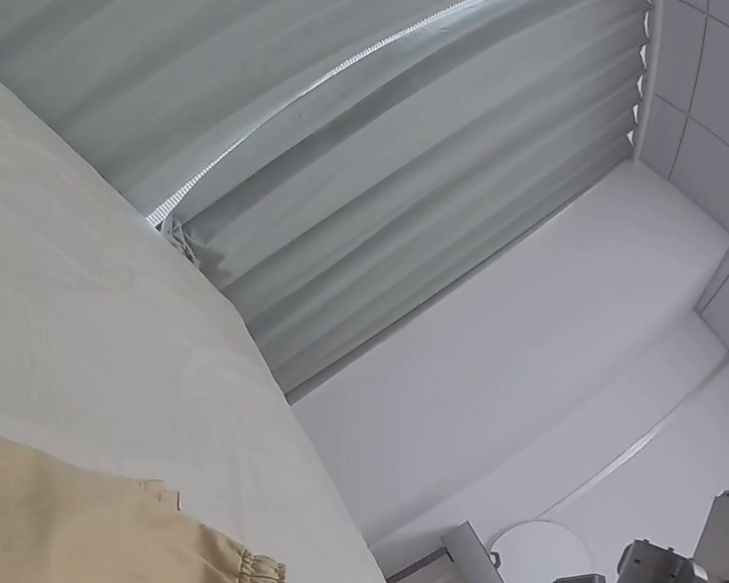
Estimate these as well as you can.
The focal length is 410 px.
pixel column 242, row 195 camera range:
1.36 m
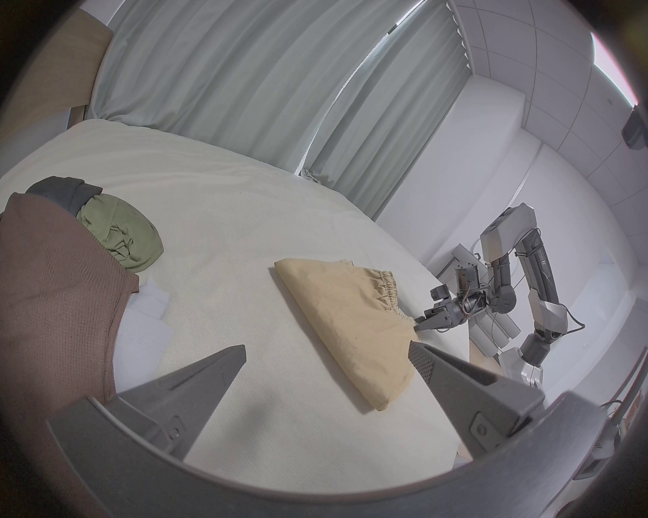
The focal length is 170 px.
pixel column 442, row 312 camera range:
0.30 m
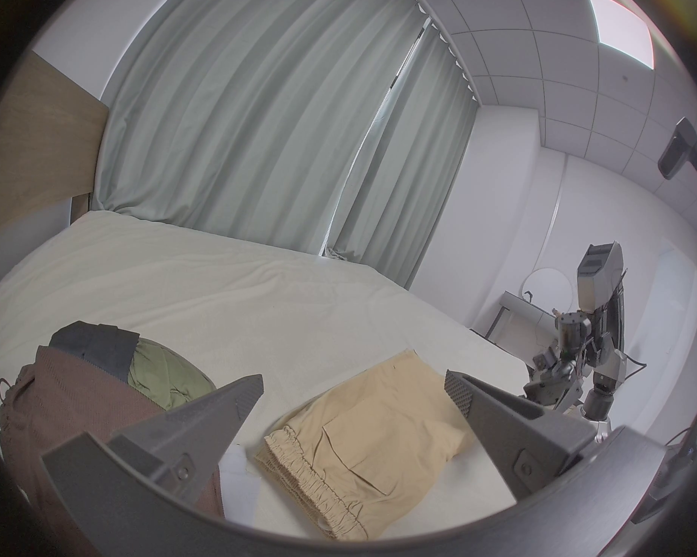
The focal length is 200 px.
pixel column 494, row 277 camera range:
1.90 m
